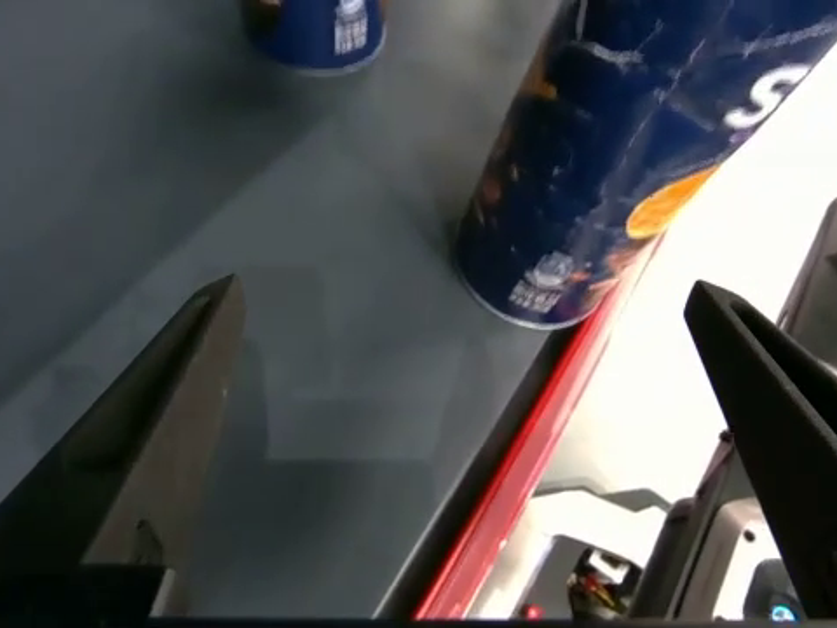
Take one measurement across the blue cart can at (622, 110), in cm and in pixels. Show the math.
Real size ≈ 5.5 cm
Edge pixels: (544, 40), (703, 184)
Apparent size = √((703 - 544)² + (184 - 40)²) = 215 px
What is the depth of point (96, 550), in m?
0.067
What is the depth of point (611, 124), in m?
0.135
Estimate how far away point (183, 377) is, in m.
0.093
